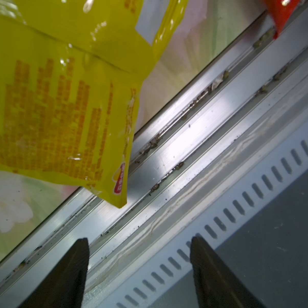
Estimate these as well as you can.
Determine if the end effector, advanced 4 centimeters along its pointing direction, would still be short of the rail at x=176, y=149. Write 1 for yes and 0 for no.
1

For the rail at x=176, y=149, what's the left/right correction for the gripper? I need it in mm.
right 31 millimeters

